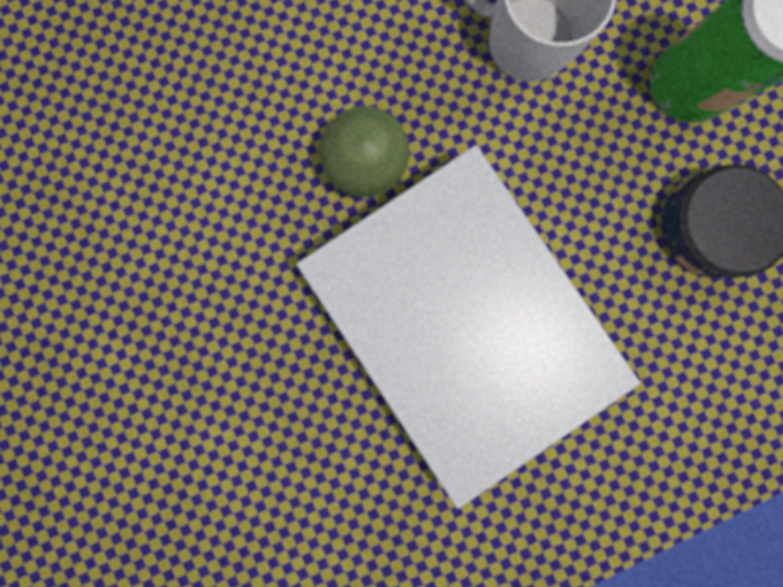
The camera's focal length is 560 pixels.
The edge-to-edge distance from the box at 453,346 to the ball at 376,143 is 1cm.
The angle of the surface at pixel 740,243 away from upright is 90°.
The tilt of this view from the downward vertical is 1°.
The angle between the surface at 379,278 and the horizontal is 0°.
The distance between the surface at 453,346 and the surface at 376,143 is 15cm.
